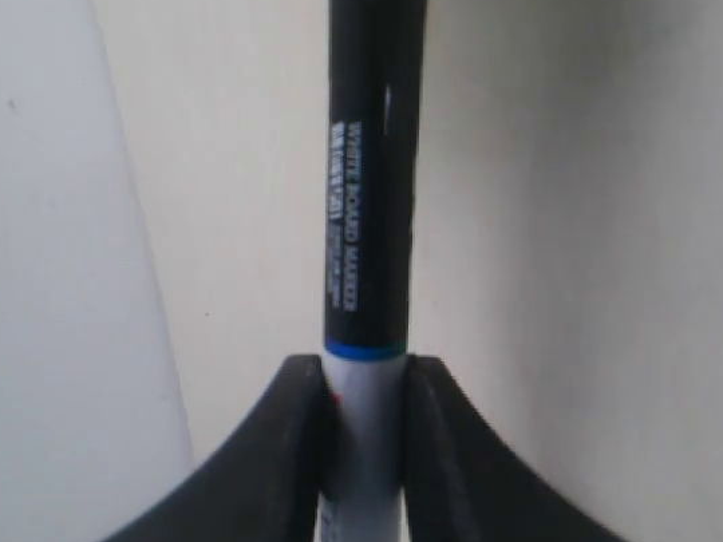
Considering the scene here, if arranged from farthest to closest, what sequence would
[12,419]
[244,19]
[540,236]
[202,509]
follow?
1. [12,419]
2. [244,19]
3. [540,236]
4. [202,509]

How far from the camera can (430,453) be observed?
0.286ft

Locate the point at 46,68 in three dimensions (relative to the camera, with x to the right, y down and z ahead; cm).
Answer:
(-13.0, -8.3, 26.9)

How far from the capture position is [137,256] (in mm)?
288

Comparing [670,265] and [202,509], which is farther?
[670,265]

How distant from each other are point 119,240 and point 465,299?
0.611ft

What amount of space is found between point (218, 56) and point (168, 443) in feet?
0.545

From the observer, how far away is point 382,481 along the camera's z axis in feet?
0.340

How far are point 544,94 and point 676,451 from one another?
67mm

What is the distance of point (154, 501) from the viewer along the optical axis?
0.285 metres

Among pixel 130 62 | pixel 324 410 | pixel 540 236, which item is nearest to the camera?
pixel 324 410

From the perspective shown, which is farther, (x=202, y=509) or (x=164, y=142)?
(x=164, y=142)

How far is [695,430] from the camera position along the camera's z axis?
0.112 m

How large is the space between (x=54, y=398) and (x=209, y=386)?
5.8 cm

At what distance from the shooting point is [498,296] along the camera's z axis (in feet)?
0.459

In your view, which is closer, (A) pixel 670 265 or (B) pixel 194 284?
(A) pixel 670 265

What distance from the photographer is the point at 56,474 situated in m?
0.260

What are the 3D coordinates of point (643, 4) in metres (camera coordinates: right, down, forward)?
(0.045, -0.043, 0.104)

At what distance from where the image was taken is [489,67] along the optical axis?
0.429 ft

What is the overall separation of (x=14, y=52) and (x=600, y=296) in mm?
248

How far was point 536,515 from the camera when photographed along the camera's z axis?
0.236 ft

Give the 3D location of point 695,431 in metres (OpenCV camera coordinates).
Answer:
(0.055, 0.026, 0.112)

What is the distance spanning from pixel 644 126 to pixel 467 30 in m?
0.044
